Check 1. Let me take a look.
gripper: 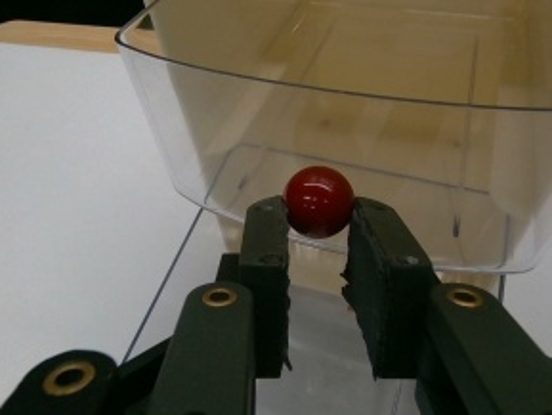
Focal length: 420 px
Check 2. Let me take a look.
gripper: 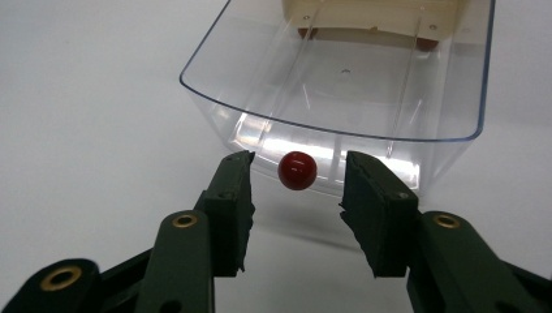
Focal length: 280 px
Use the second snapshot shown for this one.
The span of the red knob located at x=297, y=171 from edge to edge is 17 mm.
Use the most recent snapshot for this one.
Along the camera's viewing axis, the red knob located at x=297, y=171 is 123 mm out.
